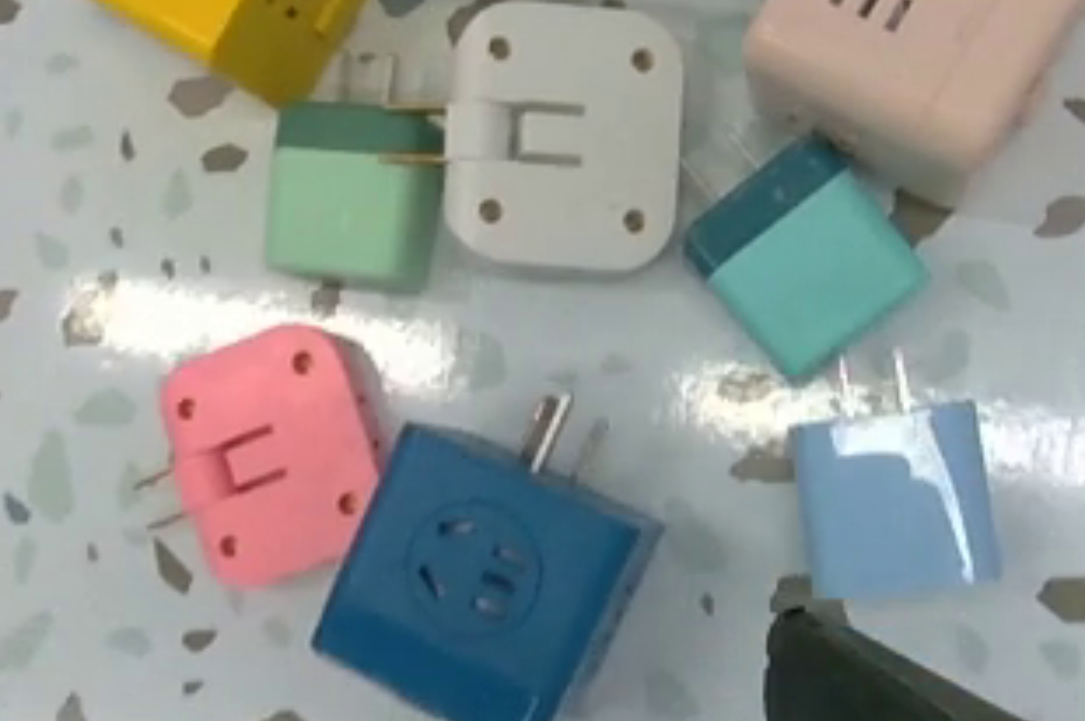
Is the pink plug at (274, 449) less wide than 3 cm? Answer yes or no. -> No
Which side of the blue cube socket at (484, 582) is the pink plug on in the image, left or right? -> left
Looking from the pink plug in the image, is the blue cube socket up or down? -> down
